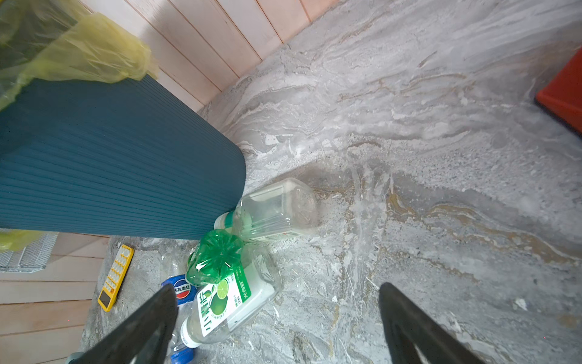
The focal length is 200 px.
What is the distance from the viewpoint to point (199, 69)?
52.4 cm

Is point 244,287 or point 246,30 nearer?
point 244,287

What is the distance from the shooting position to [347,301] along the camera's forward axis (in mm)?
214

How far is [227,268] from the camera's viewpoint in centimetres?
23.8

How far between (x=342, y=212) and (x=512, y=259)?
0.14 m

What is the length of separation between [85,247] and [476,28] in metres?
1.05

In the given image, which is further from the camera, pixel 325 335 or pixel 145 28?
pixel 145 28

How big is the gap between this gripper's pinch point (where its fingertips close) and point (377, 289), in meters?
0.16

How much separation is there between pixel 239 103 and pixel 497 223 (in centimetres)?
44.8

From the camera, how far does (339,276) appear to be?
22.7 cm

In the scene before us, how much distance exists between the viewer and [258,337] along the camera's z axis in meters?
0.26

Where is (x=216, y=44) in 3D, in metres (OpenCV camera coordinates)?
(-0.141, -0.295, 0.476)

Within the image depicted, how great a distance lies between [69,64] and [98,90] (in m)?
0.03

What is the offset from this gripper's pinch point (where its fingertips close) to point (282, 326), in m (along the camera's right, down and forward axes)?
(0.008, 0.118, 0.152)

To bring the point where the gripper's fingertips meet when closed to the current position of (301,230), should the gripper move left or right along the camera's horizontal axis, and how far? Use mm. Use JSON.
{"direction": "right", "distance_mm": 29}

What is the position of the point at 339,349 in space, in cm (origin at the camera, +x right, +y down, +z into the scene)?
(6.4, 16.1, 20.5)

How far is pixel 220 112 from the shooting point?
50.8 cm

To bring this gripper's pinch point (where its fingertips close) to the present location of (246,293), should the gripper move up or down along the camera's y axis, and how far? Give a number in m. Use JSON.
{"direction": "down", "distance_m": 0.077}

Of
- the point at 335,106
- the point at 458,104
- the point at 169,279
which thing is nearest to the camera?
the point at 458,104

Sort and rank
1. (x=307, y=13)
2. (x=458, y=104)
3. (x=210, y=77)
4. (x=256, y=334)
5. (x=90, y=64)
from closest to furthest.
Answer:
(x=90, y=64), (x=458, y=104), (x=256, y=334), (x=307, y=13), (x=210, y=77)

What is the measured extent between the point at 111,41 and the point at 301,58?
0.961 ft

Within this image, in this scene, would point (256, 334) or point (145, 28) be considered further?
point (145, 28)

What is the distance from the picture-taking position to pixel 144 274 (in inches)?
18.58

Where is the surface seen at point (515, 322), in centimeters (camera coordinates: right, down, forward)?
(17.4, 9.8, 14.8)

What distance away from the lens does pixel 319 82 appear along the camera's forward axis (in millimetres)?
340

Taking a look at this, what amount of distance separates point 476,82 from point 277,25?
38.6cm

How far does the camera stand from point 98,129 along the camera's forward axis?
192 millimetres
